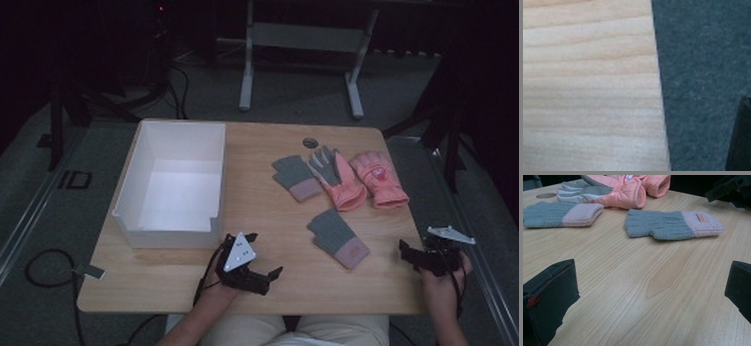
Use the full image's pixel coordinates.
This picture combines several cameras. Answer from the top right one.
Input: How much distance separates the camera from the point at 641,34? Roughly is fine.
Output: 6 inches
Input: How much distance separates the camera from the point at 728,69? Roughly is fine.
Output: 38 inches
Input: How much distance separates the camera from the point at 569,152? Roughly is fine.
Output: 5 inches
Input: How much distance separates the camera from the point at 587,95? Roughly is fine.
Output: 5 inches
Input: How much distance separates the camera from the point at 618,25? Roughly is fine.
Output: 6 inches
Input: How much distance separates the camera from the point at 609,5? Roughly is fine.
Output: 6 inches
